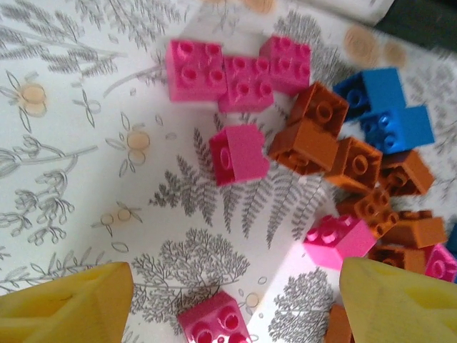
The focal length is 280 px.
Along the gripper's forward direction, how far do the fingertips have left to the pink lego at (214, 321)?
2.9cm
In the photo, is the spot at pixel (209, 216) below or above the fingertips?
above
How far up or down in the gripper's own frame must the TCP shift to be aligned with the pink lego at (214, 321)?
6.5cm down
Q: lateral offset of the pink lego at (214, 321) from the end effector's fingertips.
1.1cm left
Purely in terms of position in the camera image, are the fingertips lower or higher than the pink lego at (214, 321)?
higher
